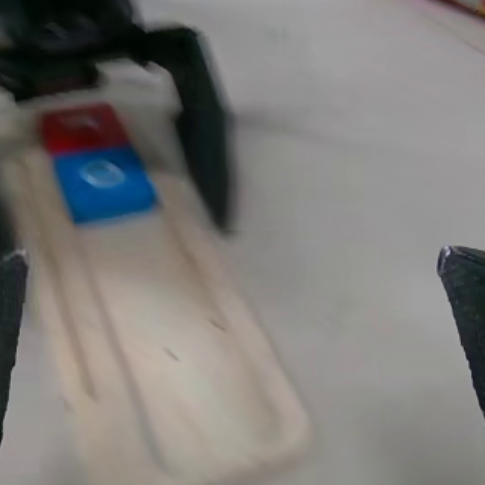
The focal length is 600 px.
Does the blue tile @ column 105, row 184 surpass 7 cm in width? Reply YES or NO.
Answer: NO
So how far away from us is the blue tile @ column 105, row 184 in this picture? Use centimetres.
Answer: about 21.1 cm
